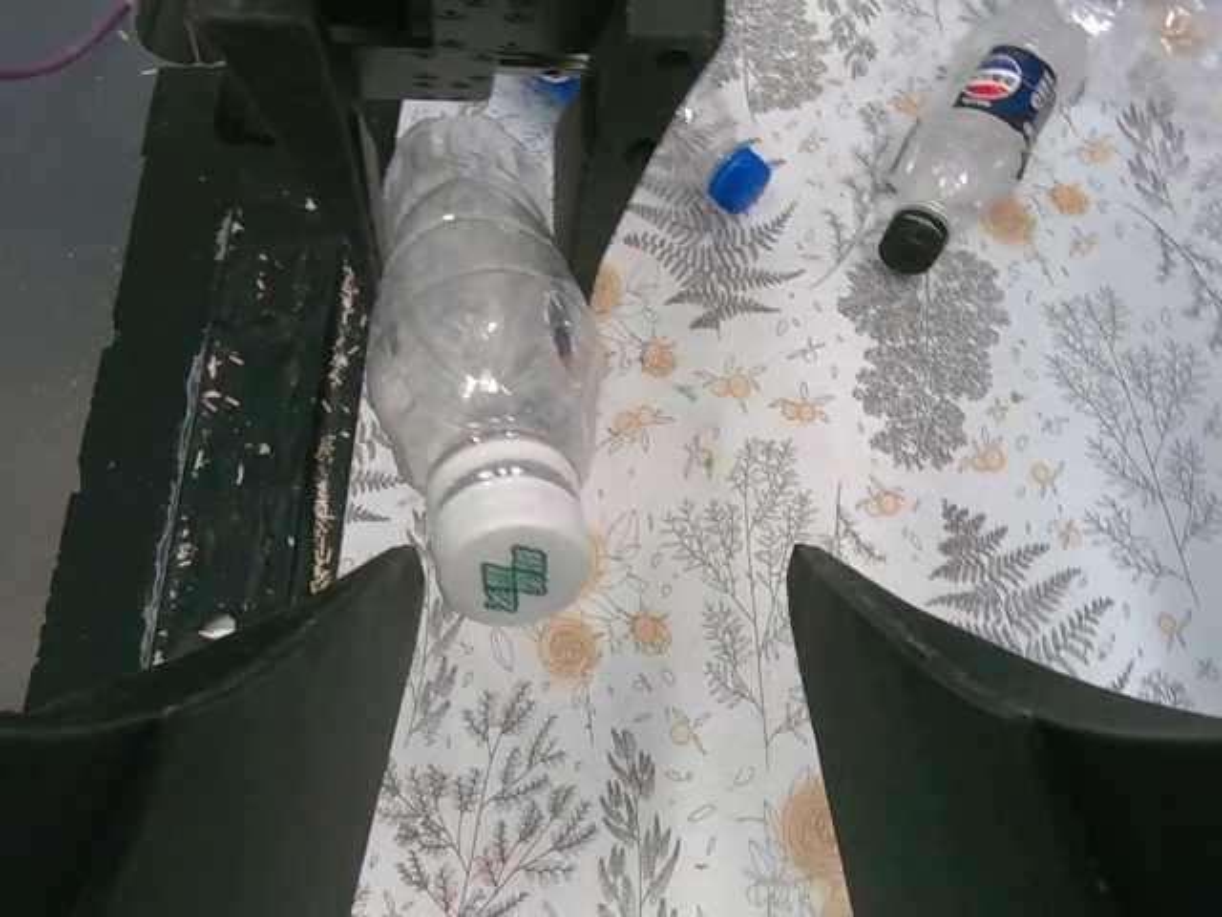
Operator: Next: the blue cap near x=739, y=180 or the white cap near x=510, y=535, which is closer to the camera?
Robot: the white cap
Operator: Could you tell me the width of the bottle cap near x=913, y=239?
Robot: 2.7 cm
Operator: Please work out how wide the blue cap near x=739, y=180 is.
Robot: 2.9 cm
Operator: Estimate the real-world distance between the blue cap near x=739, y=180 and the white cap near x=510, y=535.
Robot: 29.8 cm
